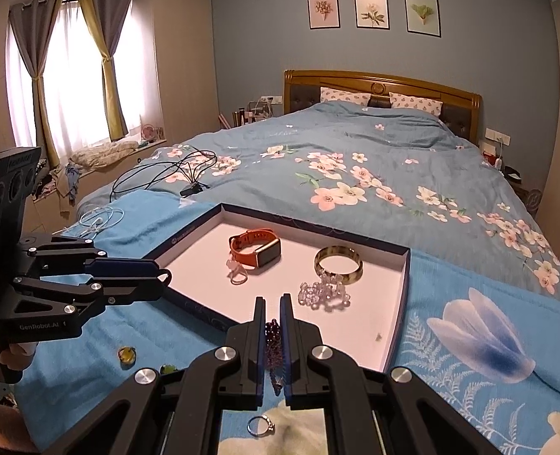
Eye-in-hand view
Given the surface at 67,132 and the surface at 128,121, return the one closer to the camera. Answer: the surface at 67,132
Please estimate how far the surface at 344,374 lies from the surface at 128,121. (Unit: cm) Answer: 293.7 cm
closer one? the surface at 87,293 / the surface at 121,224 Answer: the surface at 87,293
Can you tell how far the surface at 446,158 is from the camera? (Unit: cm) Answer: 108.3 cm
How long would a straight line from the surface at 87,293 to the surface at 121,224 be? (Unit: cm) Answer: 36.0 cm
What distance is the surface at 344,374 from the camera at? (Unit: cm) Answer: 6.7 cm
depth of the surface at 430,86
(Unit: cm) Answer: 160.2 cm
